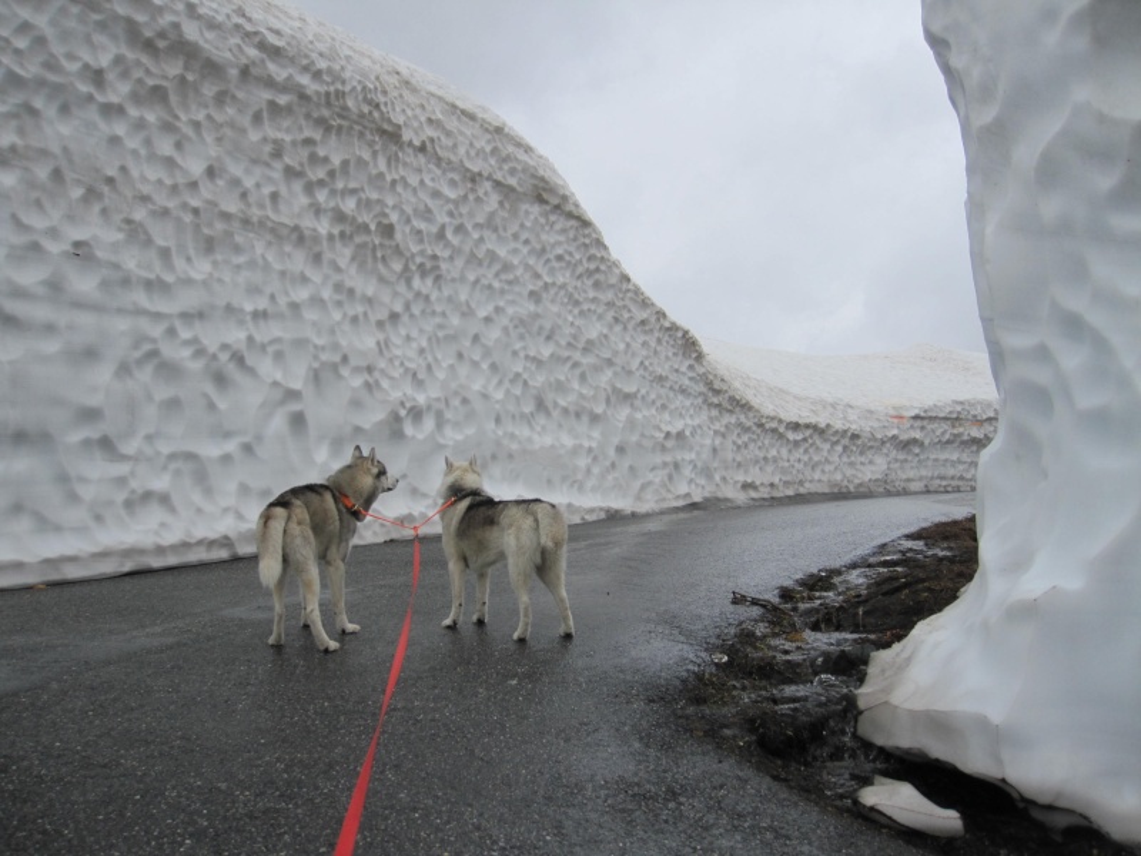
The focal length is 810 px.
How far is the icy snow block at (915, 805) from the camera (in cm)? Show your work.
Endpoints: (867, 786), (963, 835)
Real size ≈ 35.3 cm
Size in pixels = √((963 - 867)² + (835 - 786)²) = 108 px
Distance = focal length · real size / size in pixels = 810 · 35.3 / 108 = 264.7 cm
